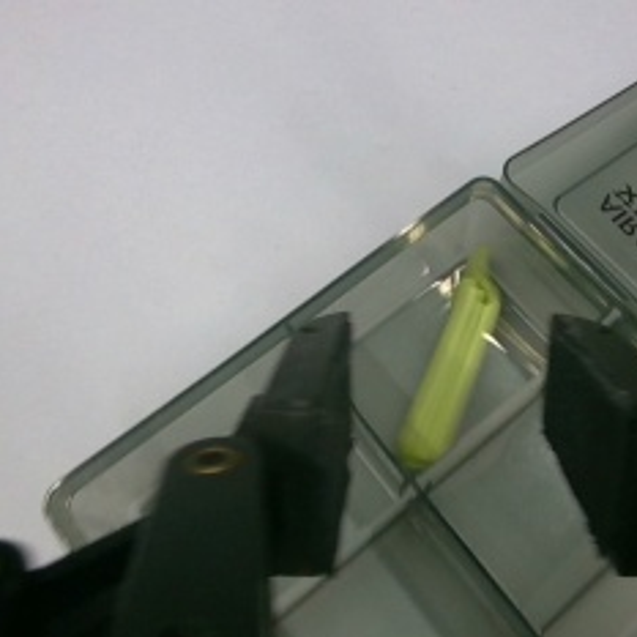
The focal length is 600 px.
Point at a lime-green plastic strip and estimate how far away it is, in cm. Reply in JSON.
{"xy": [477, 304], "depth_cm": 17.1}
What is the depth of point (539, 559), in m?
0.16
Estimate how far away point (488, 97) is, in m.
0.21
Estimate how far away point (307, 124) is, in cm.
20.9
